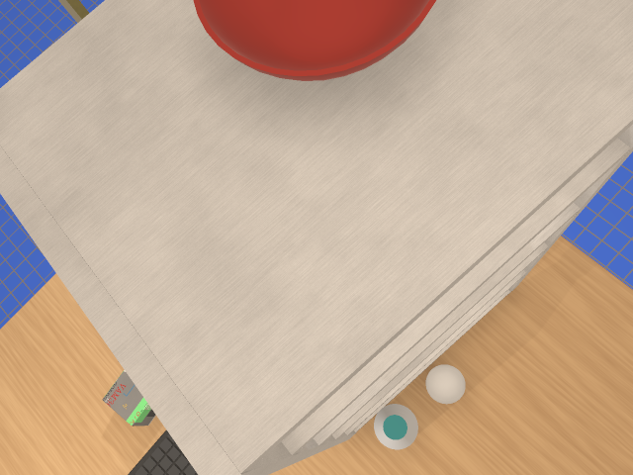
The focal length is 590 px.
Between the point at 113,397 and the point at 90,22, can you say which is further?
the point at 113,397

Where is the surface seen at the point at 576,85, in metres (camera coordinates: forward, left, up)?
(0.309, -0.132, 0.077)

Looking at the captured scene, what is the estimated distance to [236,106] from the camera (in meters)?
0.335

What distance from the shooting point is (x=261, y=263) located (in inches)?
12.08

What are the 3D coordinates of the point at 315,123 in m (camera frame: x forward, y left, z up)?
(0.325, 0.001, 0.062)

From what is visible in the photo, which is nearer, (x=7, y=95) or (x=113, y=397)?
(x=7, y=95)

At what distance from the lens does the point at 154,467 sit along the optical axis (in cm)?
92.8

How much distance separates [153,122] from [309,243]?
119 millimetres

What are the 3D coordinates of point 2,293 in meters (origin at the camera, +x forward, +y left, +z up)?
(2.115, 1.143, -0.203)

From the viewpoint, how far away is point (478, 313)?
794 millimetres

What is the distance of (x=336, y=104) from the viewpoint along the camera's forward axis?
32.6 centimetres

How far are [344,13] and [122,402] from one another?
2.501 feet

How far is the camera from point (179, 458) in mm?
923

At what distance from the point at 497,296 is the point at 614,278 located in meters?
0.249

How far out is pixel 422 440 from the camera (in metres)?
0.897

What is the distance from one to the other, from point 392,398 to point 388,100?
26.25 inches

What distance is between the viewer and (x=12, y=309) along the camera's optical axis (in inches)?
82.36

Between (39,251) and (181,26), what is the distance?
202.4 centimetres

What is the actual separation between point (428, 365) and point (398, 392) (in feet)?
0.202

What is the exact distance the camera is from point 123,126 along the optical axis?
13.49 inches
